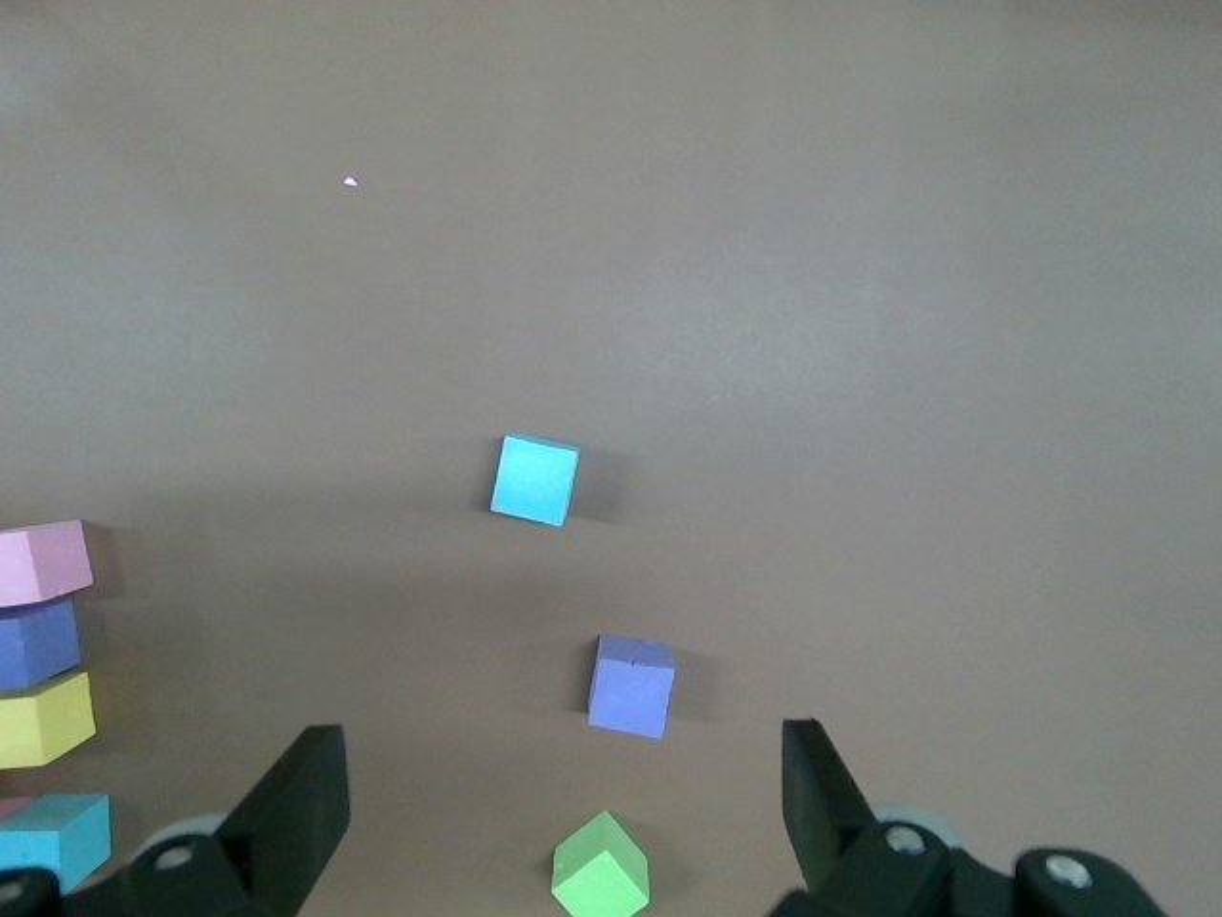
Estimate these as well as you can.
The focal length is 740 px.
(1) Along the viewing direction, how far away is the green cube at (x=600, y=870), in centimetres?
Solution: about 61.0 cm
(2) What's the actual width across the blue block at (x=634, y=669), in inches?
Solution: about 2.5 in
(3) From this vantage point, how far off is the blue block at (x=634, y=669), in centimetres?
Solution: about 59.4 cm
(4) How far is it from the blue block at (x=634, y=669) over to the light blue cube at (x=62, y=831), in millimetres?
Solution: about 502 mm
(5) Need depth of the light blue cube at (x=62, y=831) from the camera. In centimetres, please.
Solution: about 61.6 cm
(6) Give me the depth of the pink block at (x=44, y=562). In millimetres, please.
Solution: about 601 mm
